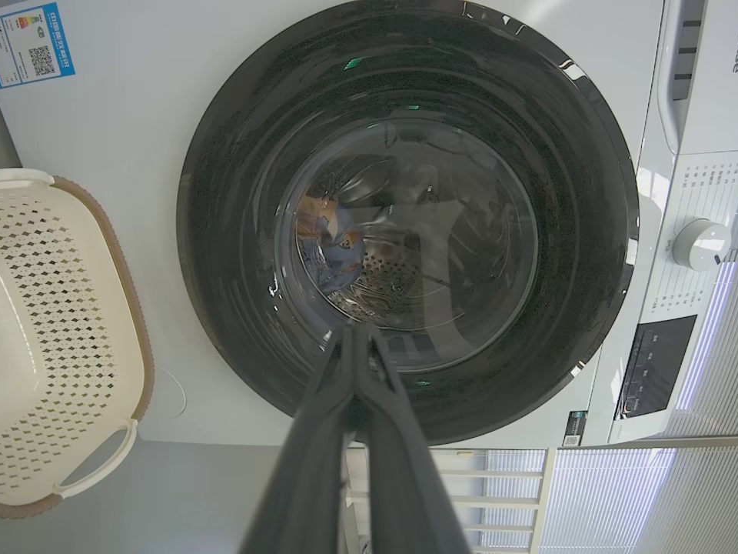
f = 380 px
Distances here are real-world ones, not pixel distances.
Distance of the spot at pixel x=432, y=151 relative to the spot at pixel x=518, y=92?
99 mm

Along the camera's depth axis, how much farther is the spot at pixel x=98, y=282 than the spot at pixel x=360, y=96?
80 mm

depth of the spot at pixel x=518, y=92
317 mm

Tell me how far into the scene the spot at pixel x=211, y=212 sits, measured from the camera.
367 mm

